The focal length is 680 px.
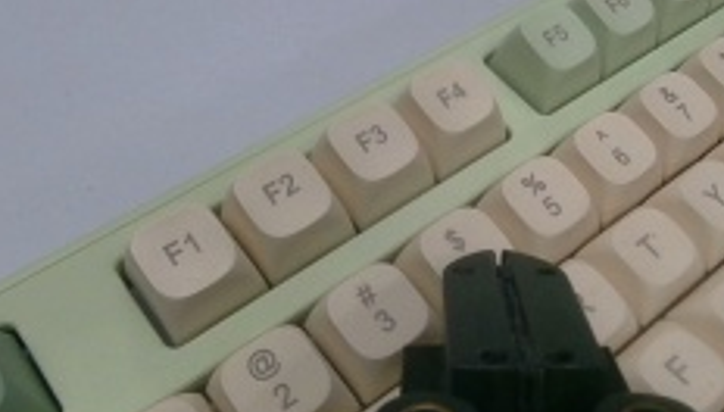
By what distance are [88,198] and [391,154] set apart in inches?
3.29

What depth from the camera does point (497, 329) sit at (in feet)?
0.261

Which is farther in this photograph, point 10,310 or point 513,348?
point 10,310

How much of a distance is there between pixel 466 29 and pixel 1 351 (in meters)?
0.148

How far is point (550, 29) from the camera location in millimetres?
141

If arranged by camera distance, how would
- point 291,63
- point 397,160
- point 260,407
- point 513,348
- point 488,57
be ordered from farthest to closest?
point 291,63 → point 488,57 → point 397,160 → point 260,407 → point 513,348

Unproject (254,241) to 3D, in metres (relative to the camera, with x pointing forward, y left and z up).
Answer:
(0.116, 0.018, -0.006)

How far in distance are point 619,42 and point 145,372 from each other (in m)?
0.114

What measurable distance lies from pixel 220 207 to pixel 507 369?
0.226 ft

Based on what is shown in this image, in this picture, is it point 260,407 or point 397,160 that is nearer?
point 260,407

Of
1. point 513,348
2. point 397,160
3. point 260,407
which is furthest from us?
point 397,160

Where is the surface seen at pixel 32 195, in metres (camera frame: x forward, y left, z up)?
(0.170, 0.078, 0.002)

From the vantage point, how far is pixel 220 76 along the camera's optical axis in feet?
0.631

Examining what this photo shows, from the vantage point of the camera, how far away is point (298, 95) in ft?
0.614

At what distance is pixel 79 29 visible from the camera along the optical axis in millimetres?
206

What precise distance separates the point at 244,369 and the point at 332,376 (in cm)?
1.3

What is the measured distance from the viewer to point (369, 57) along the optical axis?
0.195 meters

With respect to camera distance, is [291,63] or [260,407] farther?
[291,63]

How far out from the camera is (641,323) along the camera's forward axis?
0.368 feet

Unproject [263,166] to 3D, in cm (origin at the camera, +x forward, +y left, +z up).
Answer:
(12.0, 1.7, 0.6)

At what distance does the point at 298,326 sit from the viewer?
0.116 metres

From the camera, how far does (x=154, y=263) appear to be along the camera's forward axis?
4.35 inches
